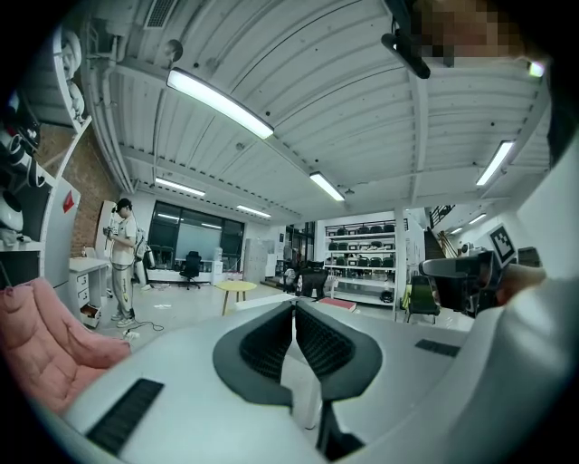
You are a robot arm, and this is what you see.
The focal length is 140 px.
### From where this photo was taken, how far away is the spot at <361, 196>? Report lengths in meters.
3.417

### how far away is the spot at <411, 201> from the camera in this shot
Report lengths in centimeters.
291.2

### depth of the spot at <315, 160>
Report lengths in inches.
90.5

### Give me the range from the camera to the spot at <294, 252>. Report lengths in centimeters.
613.5

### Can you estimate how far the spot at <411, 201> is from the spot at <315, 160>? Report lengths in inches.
112.6

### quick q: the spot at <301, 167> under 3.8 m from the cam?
Yes.

